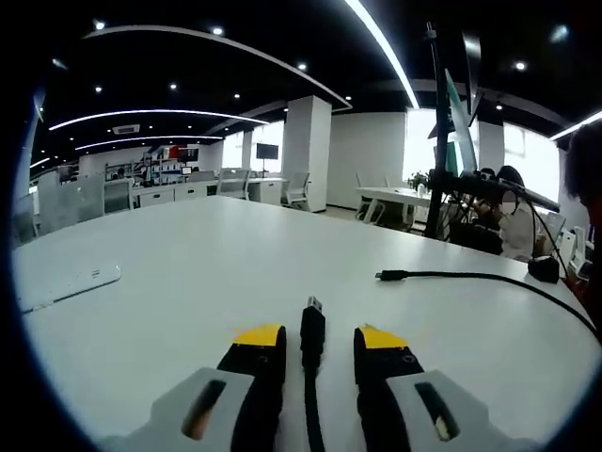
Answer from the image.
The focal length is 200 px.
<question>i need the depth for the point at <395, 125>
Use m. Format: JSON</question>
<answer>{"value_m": 3.80}</answer>
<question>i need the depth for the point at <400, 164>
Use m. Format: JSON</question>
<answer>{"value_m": 3.97}</answer>
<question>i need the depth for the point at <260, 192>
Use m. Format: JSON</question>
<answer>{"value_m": 2.54}</answer>
